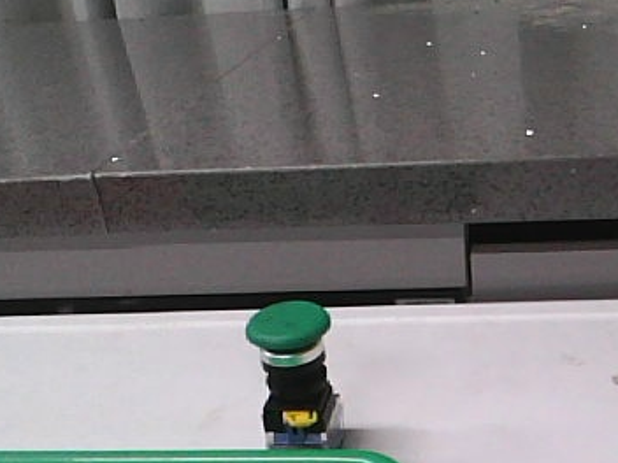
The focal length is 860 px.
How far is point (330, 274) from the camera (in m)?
0.564
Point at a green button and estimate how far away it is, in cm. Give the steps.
Position in the image: (288, 327)
Edge pixels: (246, 326), (329, 326)
Apparent size = 329 - 246 = 83 px
True size: about 3.7 cm
Distance from the camera = focal length * true size / apparent size = 860 * 3.7 / 83 = 38.3 cm
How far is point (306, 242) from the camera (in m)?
0.553
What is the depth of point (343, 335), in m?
0.532
